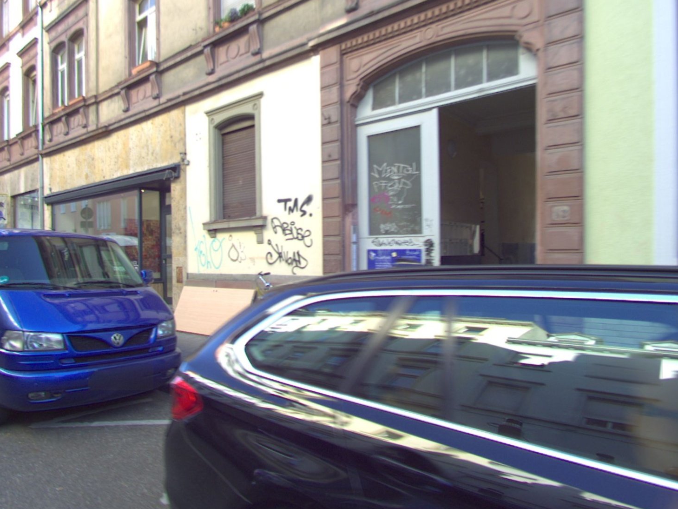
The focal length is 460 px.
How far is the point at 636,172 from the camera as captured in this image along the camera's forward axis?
4683 mm

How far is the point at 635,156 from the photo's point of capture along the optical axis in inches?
184

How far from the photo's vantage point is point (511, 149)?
37.6 ft

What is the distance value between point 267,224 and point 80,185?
22.5ft

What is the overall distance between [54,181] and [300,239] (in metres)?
9.09

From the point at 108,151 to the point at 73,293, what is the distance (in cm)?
747

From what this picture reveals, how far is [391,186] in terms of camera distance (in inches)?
253

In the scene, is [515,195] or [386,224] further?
[515,195]

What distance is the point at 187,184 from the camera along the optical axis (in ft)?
28.4

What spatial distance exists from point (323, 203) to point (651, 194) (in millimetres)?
3734

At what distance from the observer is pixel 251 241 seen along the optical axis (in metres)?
7.66

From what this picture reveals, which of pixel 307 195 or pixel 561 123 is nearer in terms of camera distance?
pixel 561 123

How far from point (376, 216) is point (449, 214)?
2.85 metres

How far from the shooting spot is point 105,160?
10.5m

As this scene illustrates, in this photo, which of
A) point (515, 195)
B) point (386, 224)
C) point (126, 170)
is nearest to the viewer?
point (386, 224)

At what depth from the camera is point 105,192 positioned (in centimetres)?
1040

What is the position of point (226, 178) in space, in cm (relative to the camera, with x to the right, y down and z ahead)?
(-204, -133, 822)

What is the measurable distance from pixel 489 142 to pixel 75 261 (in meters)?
9.51

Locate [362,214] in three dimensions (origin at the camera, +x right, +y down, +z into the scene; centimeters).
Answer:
(31, -55, 665)

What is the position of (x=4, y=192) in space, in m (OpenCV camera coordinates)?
(-11.40, -2.05, 14.71)

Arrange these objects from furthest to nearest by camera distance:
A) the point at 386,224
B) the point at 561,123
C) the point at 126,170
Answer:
1. the point at 126,170
2. the point at 386,224
3. the point at 561,123

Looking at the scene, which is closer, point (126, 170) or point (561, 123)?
point (561, 123)

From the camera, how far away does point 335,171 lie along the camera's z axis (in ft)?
21.6
